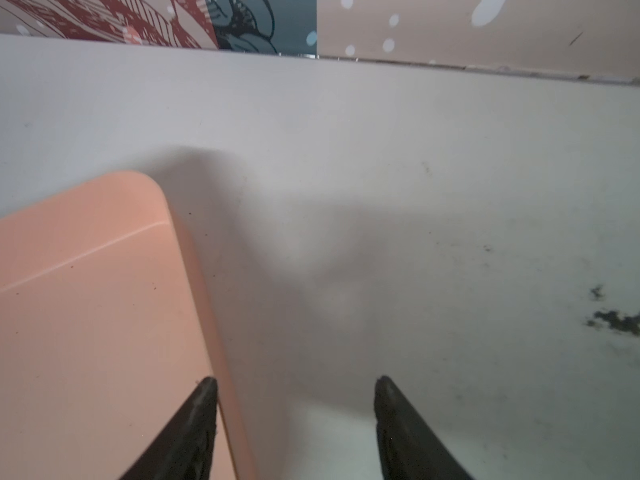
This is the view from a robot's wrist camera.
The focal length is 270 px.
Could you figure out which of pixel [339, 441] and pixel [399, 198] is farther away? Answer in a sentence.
It's pixel [399, 198].

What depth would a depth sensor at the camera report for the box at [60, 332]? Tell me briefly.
Approximately 137 millimeters.

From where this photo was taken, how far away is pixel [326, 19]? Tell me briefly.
202 millimeters from the camera.

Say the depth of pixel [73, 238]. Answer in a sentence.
That's 141 millimeters.

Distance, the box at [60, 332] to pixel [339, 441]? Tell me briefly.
157 millimeters or so.

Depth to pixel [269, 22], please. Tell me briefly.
Roughly 209 millimeters.

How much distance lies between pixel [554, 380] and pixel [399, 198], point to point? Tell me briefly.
~108 millimeters

